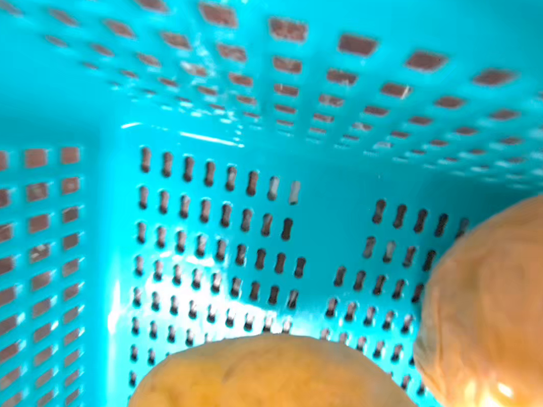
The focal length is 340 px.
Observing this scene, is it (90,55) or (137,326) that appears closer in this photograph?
(90,55)

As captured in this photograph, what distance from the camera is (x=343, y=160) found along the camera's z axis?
137 mm

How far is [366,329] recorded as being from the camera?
0.153 m

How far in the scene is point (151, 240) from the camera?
0.504ft

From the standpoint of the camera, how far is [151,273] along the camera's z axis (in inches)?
6.19

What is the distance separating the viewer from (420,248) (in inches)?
5.64

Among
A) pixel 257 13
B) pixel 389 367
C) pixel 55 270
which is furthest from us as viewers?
pixel 389 367

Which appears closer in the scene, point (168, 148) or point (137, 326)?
point (168, 148)

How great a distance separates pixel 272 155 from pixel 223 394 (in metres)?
0.088

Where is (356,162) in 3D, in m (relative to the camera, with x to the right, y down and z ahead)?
(0.034, -0.014, 0.136)

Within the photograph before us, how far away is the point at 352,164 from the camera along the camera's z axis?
13.7cm

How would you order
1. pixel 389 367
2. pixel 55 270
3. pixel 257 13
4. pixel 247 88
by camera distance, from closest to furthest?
pixel 257 13
pixel 247 88
pixel 55 270
pixel 389 367

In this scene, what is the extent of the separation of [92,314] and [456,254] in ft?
0.511

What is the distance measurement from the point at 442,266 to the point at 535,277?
28mm

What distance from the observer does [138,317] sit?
163 mm

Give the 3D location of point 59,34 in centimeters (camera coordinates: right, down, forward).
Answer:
(-4.5, -3.3, 7.9)

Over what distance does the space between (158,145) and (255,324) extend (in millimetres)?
85

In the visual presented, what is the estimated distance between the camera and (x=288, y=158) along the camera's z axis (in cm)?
14.0

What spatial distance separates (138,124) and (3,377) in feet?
0.329

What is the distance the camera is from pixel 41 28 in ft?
0.254

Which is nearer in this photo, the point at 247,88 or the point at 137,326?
the point at 247,88

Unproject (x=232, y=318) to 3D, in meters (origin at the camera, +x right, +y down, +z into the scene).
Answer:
(-0.019, 0.052, 0.161)

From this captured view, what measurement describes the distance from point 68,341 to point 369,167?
0.147 metres
